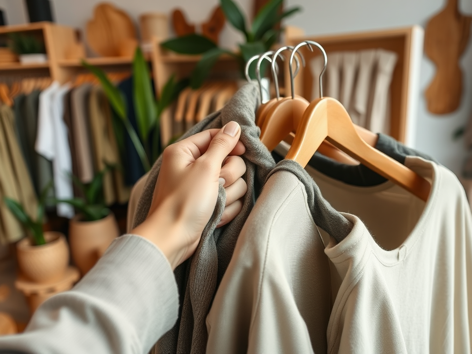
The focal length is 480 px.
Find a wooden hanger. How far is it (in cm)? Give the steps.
Position in the image: (346, 139)
Edge pixels: (292, 93), (427, 199)
Size in pixels = √((427 - 292)² + (199 - 93)²) = 172 px
Physical size ≈ 28.2 cm
Distance from the camera = focal length × physical size / size in pixels = 480 × 28.2 / 172 = 78.7 cm
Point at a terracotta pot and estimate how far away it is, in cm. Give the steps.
Position in the image: (91, 239)
Edge pixels: (74, 262), (111, 213)
Size in pixels = √((111 - 74)² + (262 - 213)²) = 61 px
Physical size ≈ 25.5 cm
Distance from the camera = focal length × physical size / size in pixels = 480 × 25.5 / 61 = 200.7 cm
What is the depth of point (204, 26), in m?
2.182
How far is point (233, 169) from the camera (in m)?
0.717
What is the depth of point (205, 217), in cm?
68.3
